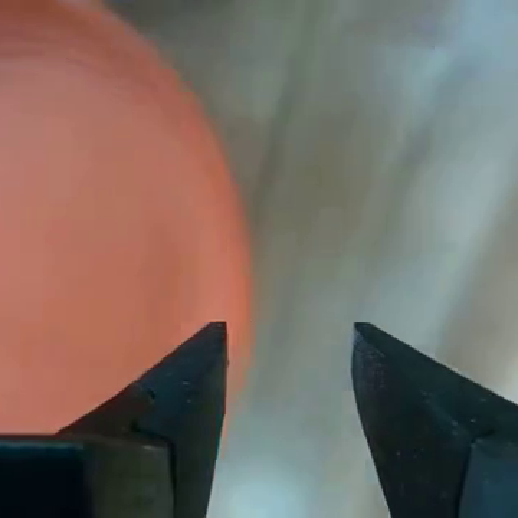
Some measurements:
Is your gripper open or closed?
My gripper is open, with a clear gap between its two fingers.

How far do you have to raise or lower the gripper, in its own frame, to point straight at the red plate seen at (7, 216)? Roughly is fine.
up 11mm

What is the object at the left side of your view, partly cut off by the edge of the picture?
A round, orange-red plate-like object

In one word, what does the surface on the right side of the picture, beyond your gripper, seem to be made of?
Wood

teleop check: sideways distance from claw to the red plate seen at (7, 216)? Roughly is fine.
left 106mm

